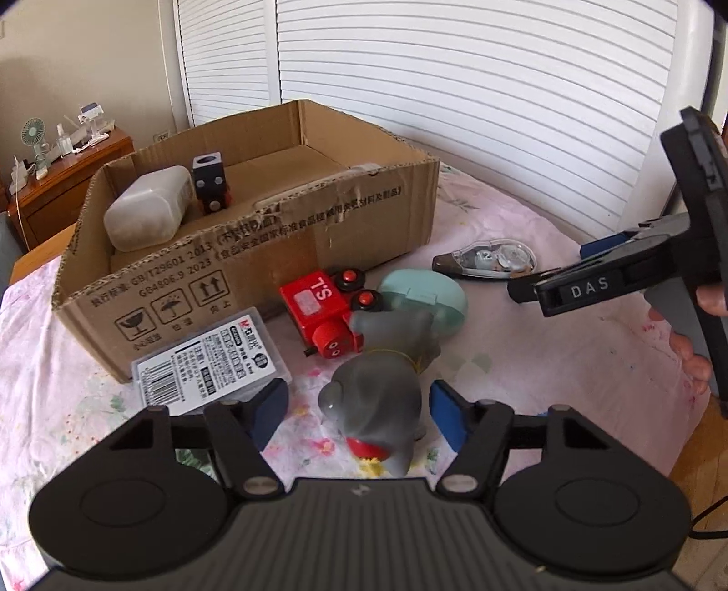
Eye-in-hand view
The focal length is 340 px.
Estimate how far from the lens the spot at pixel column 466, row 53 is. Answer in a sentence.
In this image, the depth of the spot at pixel column 466, row 53 is roughly 14.4 inches.
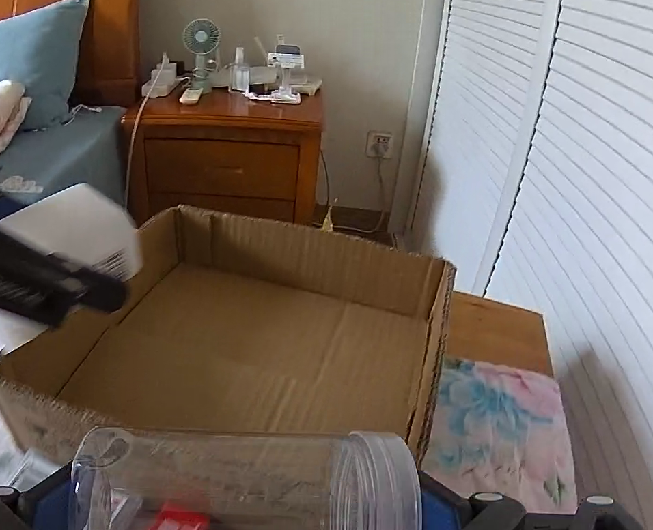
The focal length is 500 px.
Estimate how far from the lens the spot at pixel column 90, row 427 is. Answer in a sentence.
In this image, the depth of the spot at pixel column 90, row 427 is roughly 9.1 inches.
